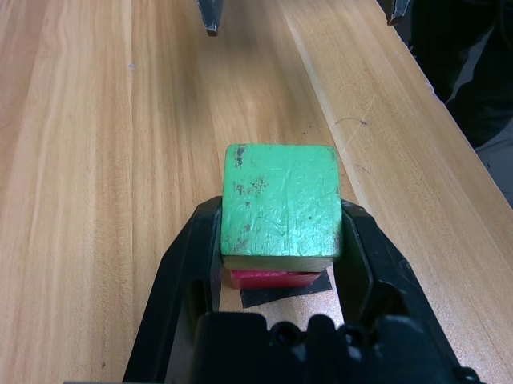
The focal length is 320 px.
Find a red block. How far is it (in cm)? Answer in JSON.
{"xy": [243, 279], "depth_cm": 13.9}
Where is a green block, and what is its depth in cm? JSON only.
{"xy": [282, 207], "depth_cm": 10.2}
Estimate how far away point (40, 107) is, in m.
0.238
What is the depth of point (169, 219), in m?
0.190
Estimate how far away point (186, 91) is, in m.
0.243
